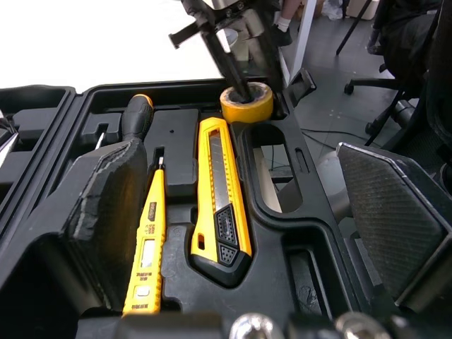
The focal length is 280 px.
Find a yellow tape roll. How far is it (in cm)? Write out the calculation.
Pixel: (256, 111)
Edge pixels: (222, 108), (272, 98)
Size in the image = √((272 - 222)² + (108 - 98)²) = 51 px
Real size ≈ 4.8 cm
Depth = focal length × real size / size in the image = 280 × 4.8 / 51 = 26.4 cm
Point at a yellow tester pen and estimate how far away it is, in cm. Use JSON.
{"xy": [143, 296], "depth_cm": 15.0}
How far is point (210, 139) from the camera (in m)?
0.244
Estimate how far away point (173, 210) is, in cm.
20.0
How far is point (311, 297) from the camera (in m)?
0.161
